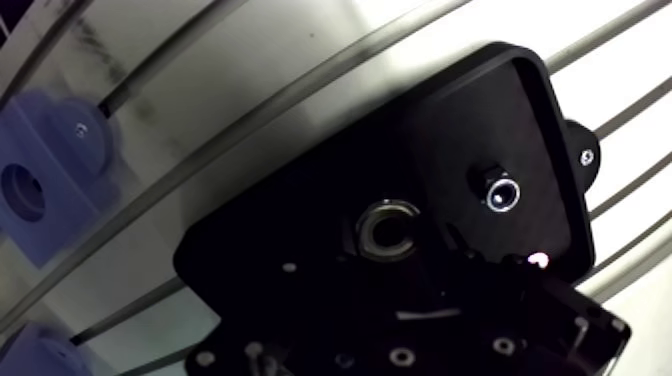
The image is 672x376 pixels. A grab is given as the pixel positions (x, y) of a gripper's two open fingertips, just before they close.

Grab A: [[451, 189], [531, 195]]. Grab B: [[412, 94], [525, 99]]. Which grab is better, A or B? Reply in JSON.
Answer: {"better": "A", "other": "misses"}

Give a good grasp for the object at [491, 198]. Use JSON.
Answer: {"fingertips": [[465, 216], [522, 157]]}

